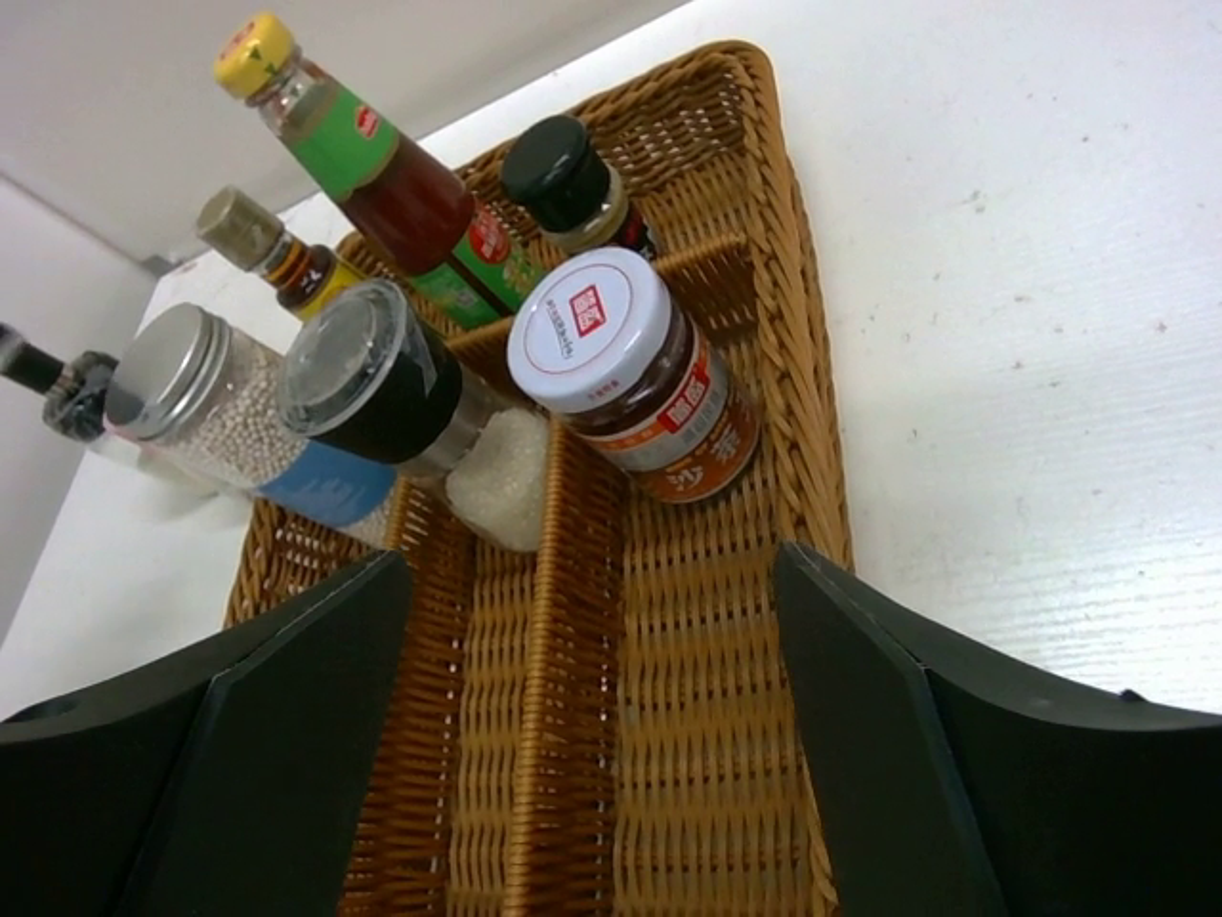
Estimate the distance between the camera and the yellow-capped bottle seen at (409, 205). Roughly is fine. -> 32 cm
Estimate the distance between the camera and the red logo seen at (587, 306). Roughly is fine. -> 26 cm
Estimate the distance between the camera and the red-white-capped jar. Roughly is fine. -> 24 cm
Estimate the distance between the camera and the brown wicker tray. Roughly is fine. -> 28 cm
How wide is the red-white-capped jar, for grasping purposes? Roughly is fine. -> 6 cm
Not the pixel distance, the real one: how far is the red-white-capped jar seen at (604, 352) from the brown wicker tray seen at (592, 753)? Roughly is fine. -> 15 cm
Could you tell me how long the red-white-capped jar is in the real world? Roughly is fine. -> 11 cm
